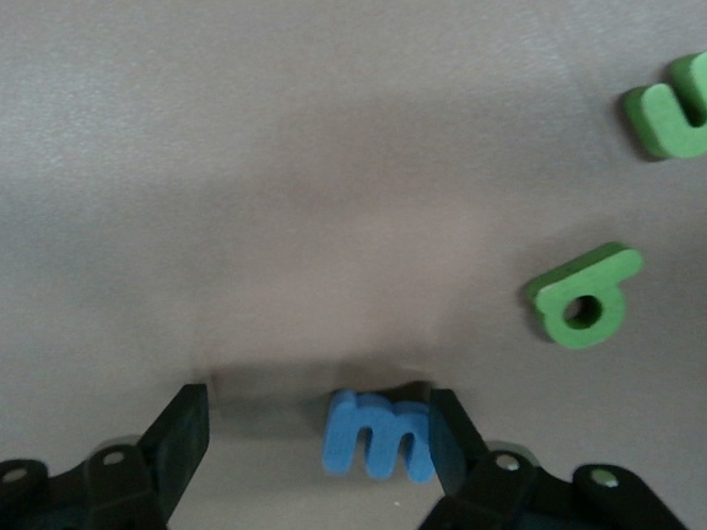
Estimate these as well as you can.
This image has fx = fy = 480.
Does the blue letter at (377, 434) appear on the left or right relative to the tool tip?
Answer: The answer is right.
